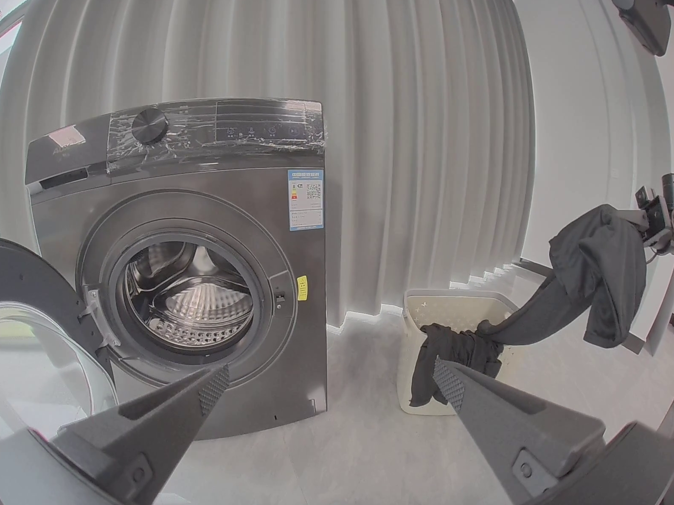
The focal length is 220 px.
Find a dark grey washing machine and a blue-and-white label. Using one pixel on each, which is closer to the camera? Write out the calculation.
Dark grey washing machine: at (181, 215), depth ≈ 32.8 cm
Blue-and-white label: at (306, 184), depth ≈ 38.2 cm
Depths: 32.8 < 38.2
Answer: dark grey washing machine
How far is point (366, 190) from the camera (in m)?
0.944
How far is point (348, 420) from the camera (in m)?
0.594
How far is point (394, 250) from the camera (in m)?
1.097
